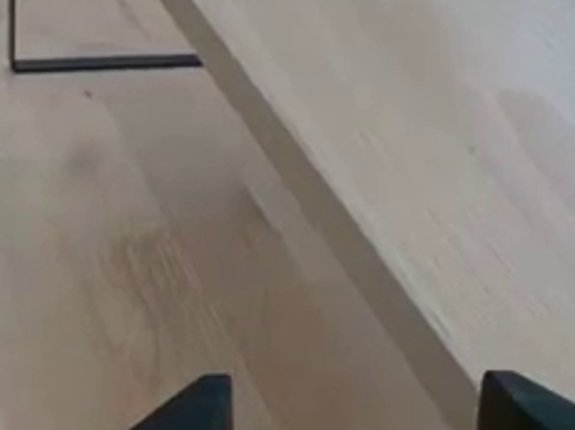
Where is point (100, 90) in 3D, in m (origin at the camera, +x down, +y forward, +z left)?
(-0.067, 0.438, 0.101)

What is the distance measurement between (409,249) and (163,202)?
235 mm

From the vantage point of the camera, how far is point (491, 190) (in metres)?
0.178

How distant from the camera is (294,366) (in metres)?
0.315

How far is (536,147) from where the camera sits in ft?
0.648

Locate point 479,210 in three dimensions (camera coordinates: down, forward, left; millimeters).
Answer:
(-1, 171, -41)

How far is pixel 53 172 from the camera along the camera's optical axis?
375 mm

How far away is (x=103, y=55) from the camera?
466 mm

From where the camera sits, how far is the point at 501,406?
3.79 inches

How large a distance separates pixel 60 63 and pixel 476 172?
1.056ft

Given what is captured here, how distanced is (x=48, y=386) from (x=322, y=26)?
0.159m

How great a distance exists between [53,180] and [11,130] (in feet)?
0.142

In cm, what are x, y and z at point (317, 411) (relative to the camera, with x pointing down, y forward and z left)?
(7.4, 30.0, -1.1)

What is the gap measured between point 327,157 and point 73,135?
0.839 ft

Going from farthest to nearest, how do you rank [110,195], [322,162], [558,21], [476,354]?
[110,195], [558,21], [322,162], [476,354]

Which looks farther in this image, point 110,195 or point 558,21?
point 110,195

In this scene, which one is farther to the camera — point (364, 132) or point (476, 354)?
point (364, 132)

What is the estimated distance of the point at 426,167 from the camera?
18.0 centimetres

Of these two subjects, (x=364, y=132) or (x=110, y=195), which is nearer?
(x=364, y=132)

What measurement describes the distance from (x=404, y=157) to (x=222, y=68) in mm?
55

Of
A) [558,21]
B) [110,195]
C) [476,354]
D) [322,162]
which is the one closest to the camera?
[476,354]

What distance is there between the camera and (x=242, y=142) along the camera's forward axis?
1.406 ft

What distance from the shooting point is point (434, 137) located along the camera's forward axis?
0.190 m
